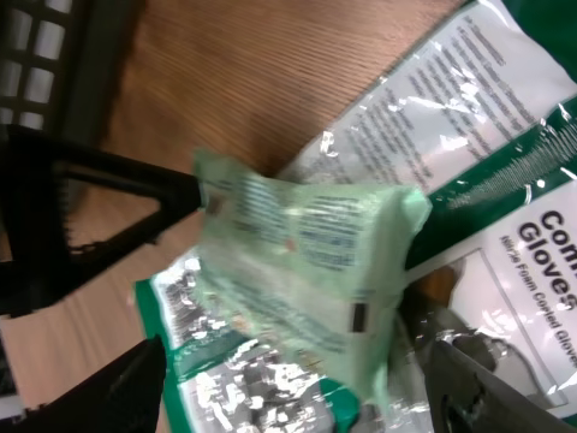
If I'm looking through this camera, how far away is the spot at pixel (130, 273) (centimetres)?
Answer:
30 cm
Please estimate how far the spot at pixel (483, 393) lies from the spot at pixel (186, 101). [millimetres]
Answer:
246 mm
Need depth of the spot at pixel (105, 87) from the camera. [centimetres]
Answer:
34 cm
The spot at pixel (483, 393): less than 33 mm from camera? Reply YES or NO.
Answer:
NO
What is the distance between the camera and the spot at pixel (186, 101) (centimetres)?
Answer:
26 cm
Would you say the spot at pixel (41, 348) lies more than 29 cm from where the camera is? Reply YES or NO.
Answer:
YES
